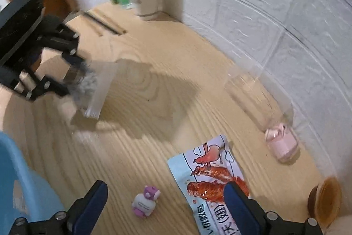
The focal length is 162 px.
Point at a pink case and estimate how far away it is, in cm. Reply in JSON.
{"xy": [282, 145], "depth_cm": 14.4}
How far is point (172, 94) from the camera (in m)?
0.190
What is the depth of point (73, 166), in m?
0.166
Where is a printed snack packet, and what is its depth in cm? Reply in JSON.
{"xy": [212, 193], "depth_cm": 14.0}
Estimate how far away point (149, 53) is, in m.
0.222
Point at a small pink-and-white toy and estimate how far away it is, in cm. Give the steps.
Pixel: (145, 203)
Edges: (135, 196), (156, 206)
Size in pixels = √((156 - 135)² + (206 - 196)²) = 23 px
True size ≈ 2.1 cm
Depth = focal length · true size / size in pixels = 162 · 2.1 / 23 = 14.8 cm
